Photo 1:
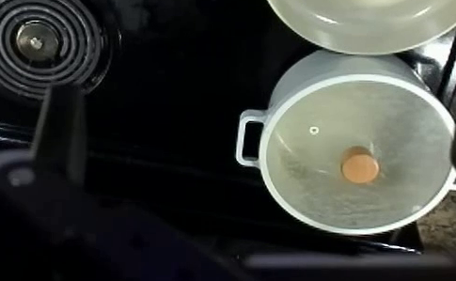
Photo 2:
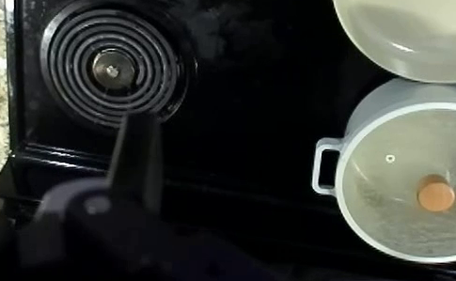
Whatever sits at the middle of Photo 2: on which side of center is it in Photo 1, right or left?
left
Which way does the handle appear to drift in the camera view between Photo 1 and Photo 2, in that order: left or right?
right
